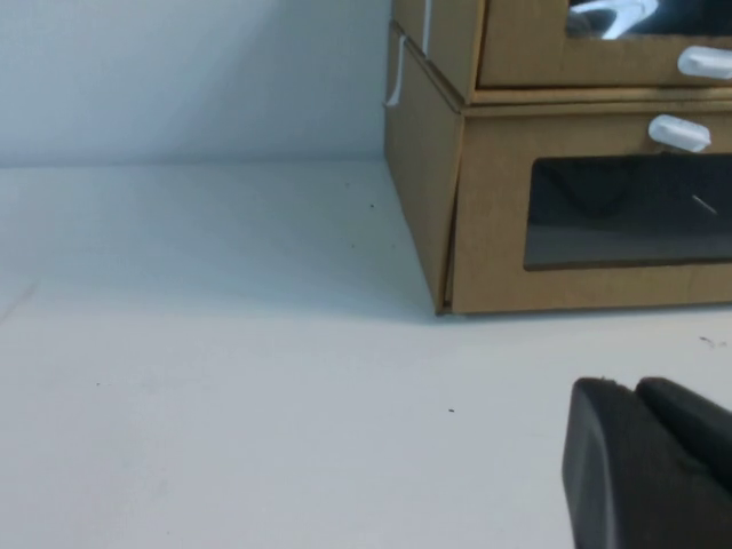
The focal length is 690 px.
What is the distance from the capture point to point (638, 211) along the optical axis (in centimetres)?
42.9

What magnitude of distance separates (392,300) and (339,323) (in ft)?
0.152

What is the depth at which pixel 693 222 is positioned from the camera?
43.5 cm

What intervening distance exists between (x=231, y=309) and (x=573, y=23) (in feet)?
0.863

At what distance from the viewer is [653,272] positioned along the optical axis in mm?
442

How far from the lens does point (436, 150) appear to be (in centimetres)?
43.7

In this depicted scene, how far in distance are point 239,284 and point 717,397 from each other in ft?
0.993

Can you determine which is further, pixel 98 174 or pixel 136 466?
pixel 98 174

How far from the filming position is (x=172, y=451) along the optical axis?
13.36 inches

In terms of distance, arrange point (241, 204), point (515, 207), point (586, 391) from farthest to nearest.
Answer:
point (241, 204) > point (515, 207) > point (586, 391)

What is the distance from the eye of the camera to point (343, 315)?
1.471ft

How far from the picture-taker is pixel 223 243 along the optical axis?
0.537 m

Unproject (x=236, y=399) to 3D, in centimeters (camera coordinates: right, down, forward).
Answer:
(-6.6, 6.3, 37.3)

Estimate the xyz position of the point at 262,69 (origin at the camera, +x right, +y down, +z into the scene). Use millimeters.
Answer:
(-90, -200, 648)

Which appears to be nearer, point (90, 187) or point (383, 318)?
point (383, 318)

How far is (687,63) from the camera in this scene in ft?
1.200

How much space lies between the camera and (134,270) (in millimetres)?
497

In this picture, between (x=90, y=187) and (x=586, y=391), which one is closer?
(x=586, y=391)

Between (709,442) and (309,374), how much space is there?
12.30 inches

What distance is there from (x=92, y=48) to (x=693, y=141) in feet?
1.644

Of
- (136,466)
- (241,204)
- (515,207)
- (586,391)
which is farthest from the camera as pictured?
(241,204)

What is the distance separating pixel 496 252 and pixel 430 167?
0.251 ft

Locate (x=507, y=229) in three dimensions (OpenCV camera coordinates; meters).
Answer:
(0.089, -0.032, 0.414)
